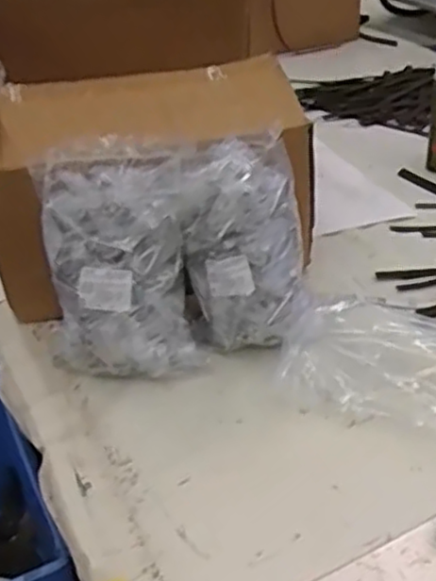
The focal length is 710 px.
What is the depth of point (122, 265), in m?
0.671
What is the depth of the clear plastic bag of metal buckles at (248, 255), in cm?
77.4
